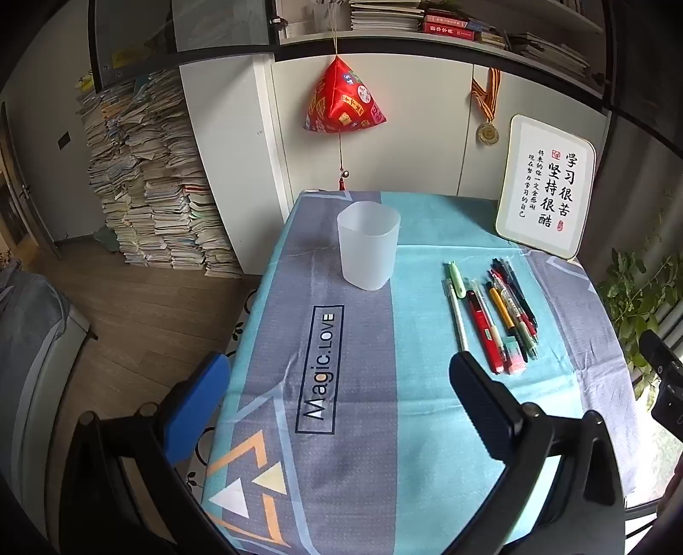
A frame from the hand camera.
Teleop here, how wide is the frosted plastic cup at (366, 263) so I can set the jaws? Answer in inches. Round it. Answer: about 3 in
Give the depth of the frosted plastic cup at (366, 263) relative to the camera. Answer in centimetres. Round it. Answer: about 32 cm
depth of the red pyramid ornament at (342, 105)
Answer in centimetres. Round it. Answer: about 46 cm
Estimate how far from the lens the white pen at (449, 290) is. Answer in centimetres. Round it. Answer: about 34 cm
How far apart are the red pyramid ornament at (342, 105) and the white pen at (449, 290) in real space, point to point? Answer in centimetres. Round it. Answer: about 42 cm
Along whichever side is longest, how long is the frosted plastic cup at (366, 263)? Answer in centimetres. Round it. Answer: about 12 cm
